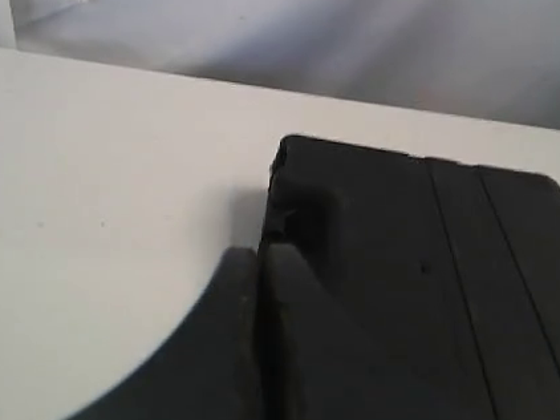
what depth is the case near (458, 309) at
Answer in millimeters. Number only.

368

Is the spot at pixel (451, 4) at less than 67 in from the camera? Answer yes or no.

yes

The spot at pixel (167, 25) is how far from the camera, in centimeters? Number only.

86.0

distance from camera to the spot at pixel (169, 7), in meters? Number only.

0.849

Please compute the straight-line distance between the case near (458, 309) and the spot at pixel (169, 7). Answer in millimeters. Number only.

630

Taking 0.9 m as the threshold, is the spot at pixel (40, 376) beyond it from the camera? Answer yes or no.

no

